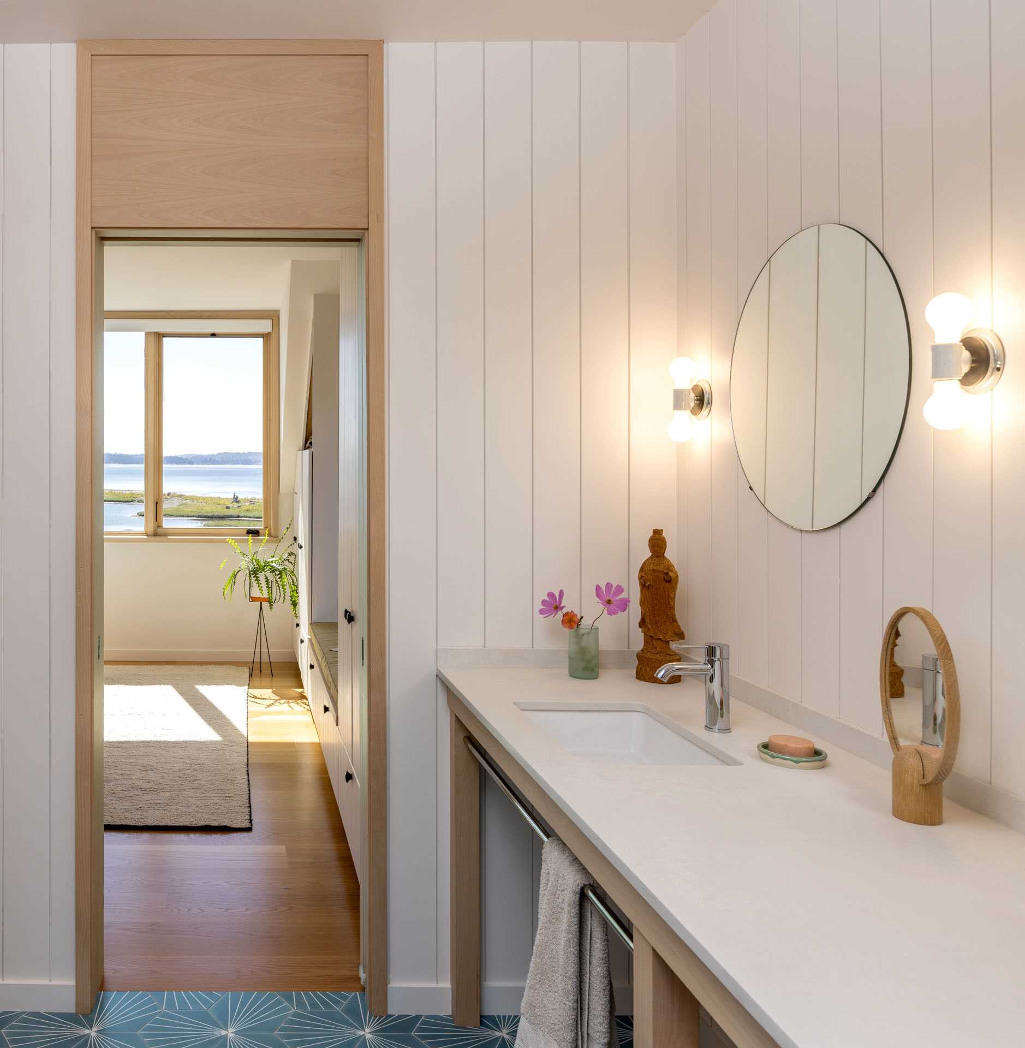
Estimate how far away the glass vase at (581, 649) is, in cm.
224.8
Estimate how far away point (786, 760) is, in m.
1.503
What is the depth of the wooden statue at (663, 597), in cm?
222.9
